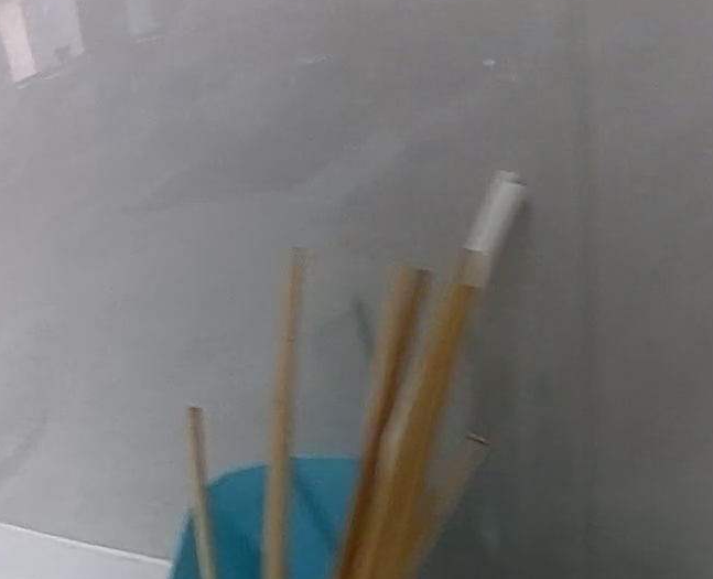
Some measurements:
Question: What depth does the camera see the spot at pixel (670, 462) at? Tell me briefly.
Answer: 23.4 centimeters, roughly.

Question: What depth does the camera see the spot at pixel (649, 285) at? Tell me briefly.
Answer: 20.7 centimeters, roughly.

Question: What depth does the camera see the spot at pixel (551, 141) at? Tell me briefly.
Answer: 19.9 centimeters, roughly.

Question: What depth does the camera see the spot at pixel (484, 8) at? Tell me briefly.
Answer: 18.7 centimeters, roughly.

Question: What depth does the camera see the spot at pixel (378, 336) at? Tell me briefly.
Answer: 25.6 centimeters, roughly.

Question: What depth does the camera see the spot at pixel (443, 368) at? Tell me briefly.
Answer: 17.9 centimeters, roughly.

